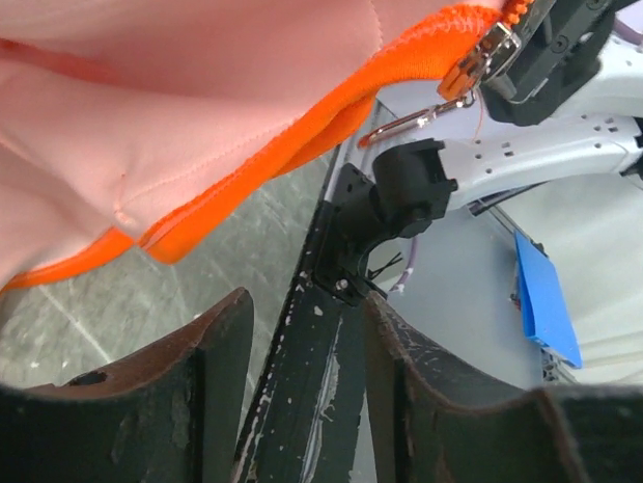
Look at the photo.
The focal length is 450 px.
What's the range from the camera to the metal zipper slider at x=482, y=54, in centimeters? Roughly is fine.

11

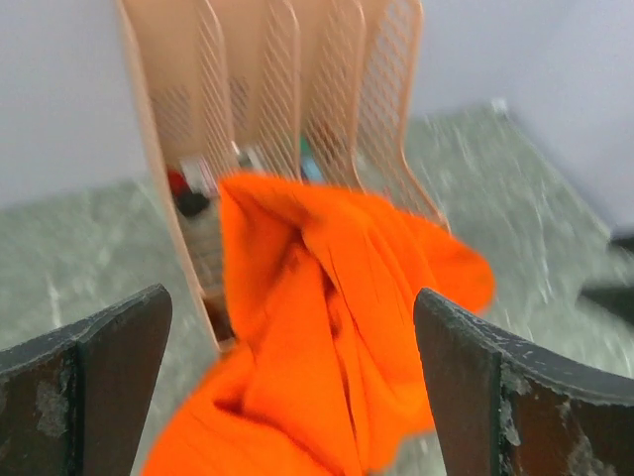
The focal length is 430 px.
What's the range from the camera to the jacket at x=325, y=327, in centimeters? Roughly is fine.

36

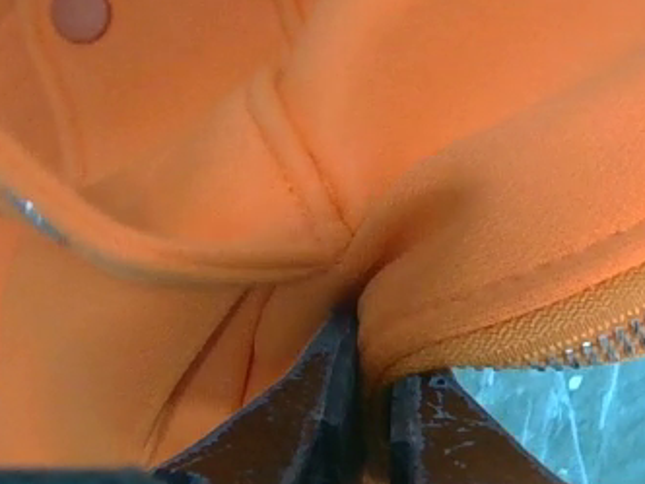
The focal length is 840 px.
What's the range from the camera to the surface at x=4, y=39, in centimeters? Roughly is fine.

26

